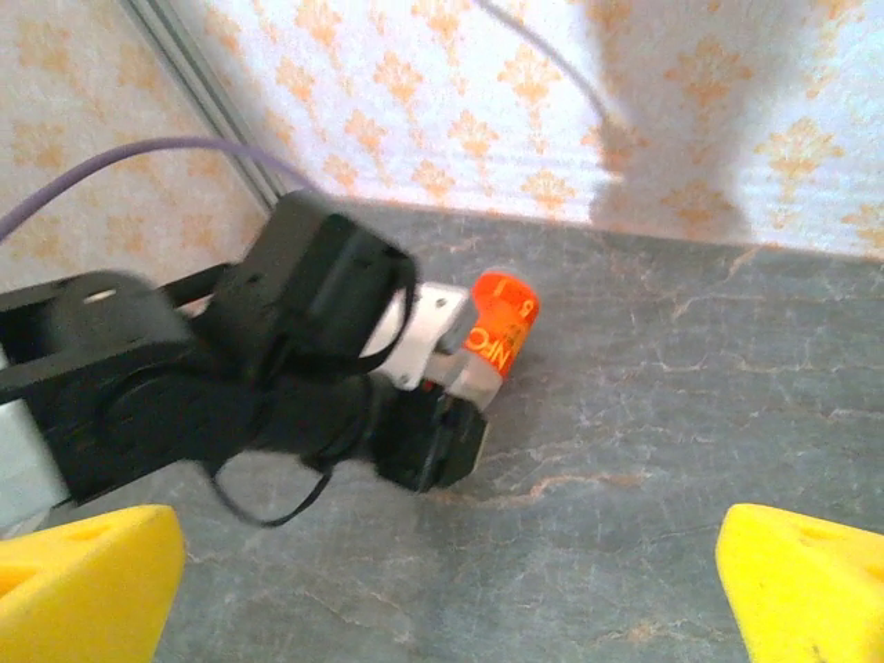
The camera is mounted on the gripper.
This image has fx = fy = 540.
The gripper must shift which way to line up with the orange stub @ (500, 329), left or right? right
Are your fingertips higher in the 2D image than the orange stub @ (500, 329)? no
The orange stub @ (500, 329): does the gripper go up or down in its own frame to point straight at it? down
